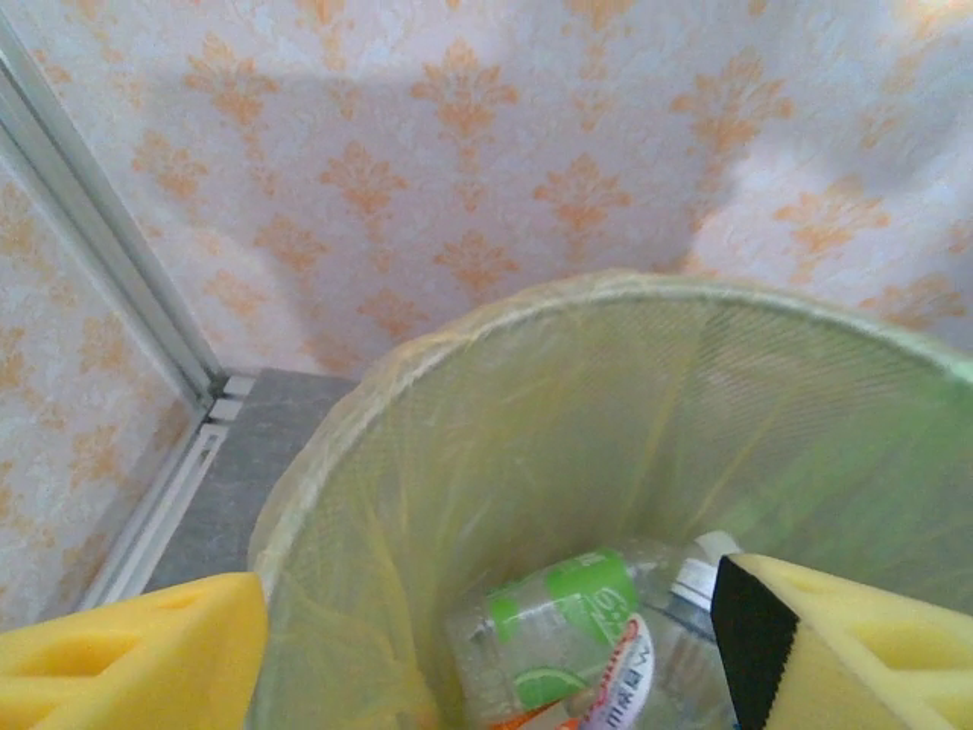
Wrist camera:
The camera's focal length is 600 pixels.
Which direction, left or right in the image, do you nudge the yellow-green liner seen at <350, 502> to move it farther from the green-labelled bottle seen at <555, 616>?
Answer: Left
Making a two-panel strip of the yellow-green liner seen at <350, 502> and the green-labelled bottle seen at <555, 616> arranged as they are in the photo, which panel goes on the left, the yellow-green liner seen at <350, 502> or the green-labelled bottle seen at <555, 616>?
Answer: The yellow-green liner
Which is safer from a crop that removes the top part of the photo, the green-labelled bottle seen at <555, 616> or the yellow-green liner seen at <350, 502>?
Answer: The green-labelled bottle
